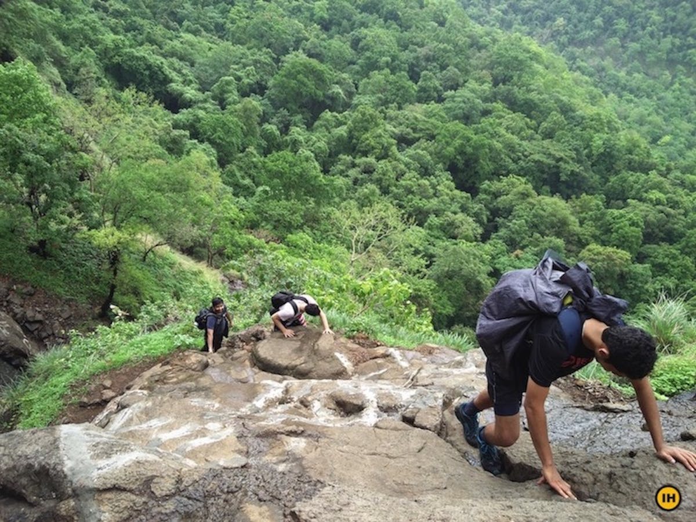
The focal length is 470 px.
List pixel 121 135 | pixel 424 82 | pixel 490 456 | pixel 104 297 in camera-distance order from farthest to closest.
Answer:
pixel 424 82
pixel 121 135
pixel 104 297
pixel 490 456

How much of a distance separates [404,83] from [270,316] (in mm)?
48786

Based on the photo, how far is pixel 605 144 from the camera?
43531 millimetres

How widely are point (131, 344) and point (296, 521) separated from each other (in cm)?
654

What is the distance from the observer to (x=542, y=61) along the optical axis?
2429 inches

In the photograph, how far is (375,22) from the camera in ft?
203

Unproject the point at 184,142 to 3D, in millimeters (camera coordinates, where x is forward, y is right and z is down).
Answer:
(30109, -10396, -7489)

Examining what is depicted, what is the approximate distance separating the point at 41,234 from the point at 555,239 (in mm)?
29232

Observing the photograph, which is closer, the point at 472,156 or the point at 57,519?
the point at 57,519

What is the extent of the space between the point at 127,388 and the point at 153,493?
4.23 m

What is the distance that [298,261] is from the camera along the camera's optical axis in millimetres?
10438

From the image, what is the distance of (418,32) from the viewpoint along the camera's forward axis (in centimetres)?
6122

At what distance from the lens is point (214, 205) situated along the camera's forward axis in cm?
2053

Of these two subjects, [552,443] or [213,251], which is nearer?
[552,443]

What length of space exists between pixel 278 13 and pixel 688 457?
62.2 m

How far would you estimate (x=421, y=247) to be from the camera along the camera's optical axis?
28.1 meters

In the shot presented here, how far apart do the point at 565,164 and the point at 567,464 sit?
4429cm

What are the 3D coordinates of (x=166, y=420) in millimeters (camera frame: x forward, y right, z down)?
(4371, -1675, 1467)

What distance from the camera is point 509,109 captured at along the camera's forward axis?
169 ft

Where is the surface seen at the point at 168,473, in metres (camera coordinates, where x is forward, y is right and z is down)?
(2.57, -0.97, 1.15)

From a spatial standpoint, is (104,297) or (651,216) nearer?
(104,297)

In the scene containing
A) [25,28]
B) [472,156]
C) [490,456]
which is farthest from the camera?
[472,156]

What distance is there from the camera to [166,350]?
7309 millimetres
